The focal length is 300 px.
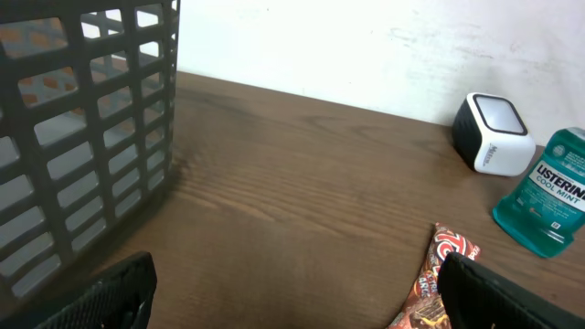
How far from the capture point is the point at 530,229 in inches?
12.92

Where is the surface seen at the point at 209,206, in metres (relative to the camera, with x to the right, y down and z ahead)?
(-0.091, 0.044, 0.319)

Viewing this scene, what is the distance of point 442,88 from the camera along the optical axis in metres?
0.55

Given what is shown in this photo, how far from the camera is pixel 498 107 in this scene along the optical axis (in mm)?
474

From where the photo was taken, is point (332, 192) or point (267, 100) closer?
point (332, 192)

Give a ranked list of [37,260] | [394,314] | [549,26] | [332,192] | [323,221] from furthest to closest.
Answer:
[549,26]
[332,192]
[323,221]
[394,314]
[37,260]

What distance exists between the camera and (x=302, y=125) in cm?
49.7

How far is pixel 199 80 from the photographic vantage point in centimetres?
58.0

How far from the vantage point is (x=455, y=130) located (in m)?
0.52

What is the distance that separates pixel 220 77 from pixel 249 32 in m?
0.11

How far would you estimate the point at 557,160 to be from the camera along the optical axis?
0.28 metres

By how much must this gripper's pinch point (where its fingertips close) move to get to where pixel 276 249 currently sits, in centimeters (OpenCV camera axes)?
(-1.6, 4.8, 19.2)

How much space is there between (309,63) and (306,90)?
0.179ft

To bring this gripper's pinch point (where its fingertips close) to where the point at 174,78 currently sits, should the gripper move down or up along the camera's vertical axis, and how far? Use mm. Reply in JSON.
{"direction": "up", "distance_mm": 102}

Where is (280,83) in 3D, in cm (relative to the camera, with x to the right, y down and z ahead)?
(-2.9, -16.3, 59.3)

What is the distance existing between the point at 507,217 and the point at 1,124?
44.9 centimetres

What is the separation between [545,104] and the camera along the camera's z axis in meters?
0.54

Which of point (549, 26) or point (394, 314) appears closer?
point (394, 314)

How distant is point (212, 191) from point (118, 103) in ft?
0.52

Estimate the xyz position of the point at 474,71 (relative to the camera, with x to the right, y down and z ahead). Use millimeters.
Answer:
(322, -167, 525)

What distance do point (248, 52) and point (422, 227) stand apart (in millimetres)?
436

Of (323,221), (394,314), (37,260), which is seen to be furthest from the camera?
(323,221)

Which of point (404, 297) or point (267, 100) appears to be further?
point (267, 100)

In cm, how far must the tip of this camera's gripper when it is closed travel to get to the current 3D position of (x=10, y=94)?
13.8

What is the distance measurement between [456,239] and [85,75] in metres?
0.34

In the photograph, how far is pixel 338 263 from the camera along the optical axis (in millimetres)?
285

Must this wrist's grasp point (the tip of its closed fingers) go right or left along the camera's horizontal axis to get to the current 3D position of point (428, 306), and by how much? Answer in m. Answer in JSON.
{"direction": "right", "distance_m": 0.108}
